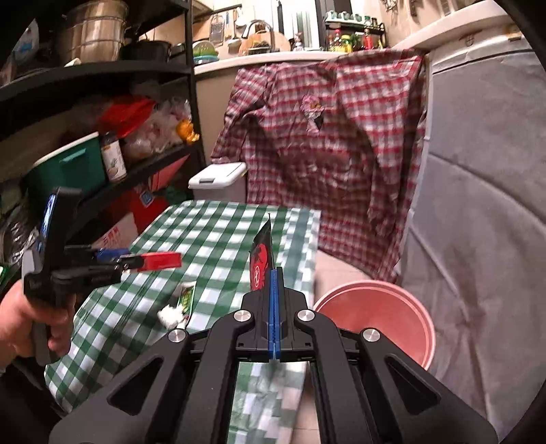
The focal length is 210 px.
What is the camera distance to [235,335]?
7.0 cm

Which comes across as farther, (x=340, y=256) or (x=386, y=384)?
(x=340, y=256)

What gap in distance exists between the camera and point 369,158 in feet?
1.731

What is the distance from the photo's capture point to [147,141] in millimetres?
630

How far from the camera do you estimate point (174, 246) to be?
470 mm

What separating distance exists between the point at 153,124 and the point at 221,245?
640 millimetres

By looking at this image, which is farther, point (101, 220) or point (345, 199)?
point (345, 199)

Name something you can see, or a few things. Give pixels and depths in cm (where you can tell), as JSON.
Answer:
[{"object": "black shelf rack", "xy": [102, 72]}, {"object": "pink bin", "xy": [375, 318], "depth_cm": 40.7}, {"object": "green packet", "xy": [179, 304], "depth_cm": 32.8}, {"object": "grey padded cover", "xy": [477, 205]}, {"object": "carton", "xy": [160, 260], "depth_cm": 28.2}]

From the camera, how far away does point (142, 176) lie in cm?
56.5

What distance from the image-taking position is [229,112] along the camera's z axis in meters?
0.767

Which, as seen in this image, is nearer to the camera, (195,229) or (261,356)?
(261,356)

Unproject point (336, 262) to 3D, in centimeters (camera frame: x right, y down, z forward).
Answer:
(26.3, 16.0, 83.7)

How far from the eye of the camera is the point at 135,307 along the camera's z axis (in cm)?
31.3

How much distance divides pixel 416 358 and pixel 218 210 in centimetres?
62.1

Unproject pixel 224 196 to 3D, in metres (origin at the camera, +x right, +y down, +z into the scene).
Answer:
(-0.184, -0.105, 0.776)

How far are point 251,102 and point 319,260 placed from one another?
704 millimetres

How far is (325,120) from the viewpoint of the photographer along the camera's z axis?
635 mm

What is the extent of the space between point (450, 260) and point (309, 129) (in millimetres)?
617
